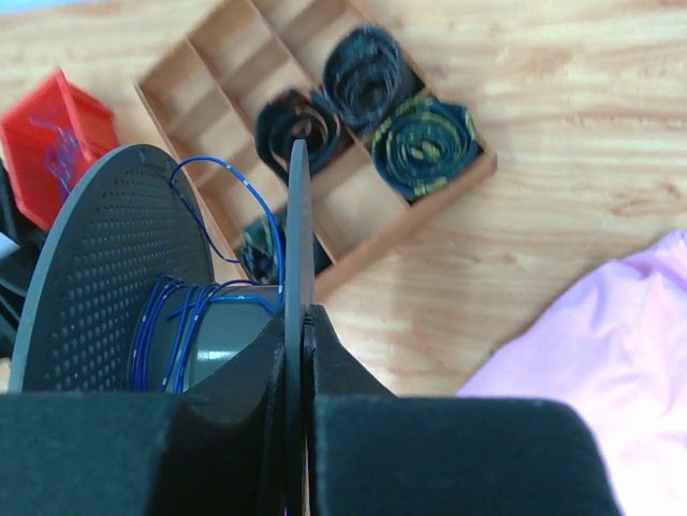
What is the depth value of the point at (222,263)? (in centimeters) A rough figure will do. Its depth is about 52 cm.
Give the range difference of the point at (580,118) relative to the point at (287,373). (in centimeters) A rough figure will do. The point at (580,118) sits 33 cm further back.
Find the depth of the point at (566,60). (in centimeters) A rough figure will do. About 44 cm from the camera.
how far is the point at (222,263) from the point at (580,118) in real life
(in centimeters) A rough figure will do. ~39 cm
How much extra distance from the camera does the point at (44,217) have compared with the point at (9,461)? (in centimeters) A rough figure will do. It's 53 cm deeper.
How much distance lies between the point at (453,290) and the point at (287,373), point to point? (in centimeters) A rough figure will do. Roughly 36 cm.
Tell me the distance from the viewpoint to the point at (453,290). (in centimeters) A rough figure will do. It's about 44 cm away.
